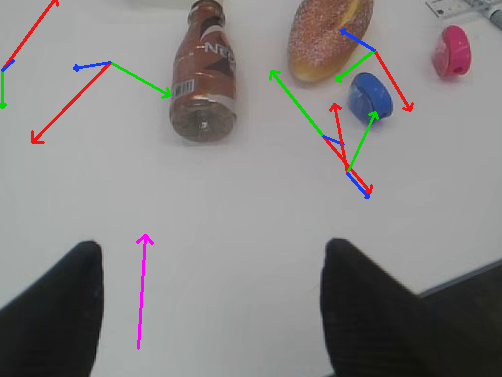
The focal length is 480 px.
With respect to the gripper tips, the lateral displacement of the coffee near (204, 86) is 0.3 cm left.
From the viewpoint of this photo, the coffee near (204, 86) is 39.0 cm away.
